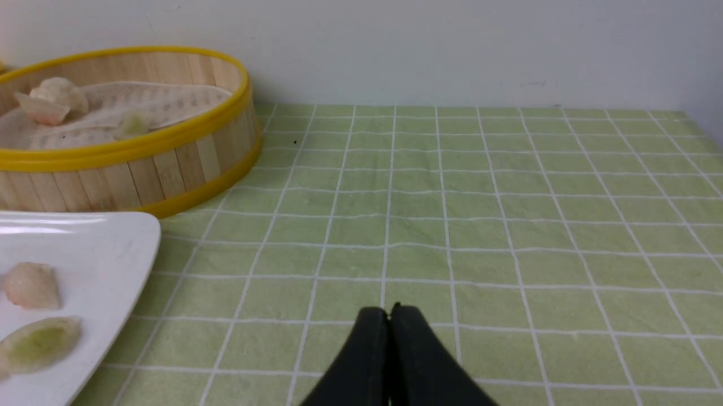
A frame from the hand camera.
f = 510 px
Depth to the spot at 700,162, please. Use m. around 0.49 m
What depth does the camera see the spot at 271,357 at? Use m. around 0.31 m
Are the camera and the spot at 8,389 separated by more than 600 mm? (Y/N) N
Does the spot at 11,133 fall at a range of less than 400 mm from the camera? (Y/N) N
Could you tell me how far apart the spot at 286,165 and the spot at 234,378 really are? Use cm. around 25 cm
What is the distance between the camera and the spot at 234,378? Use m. around 0.30 m
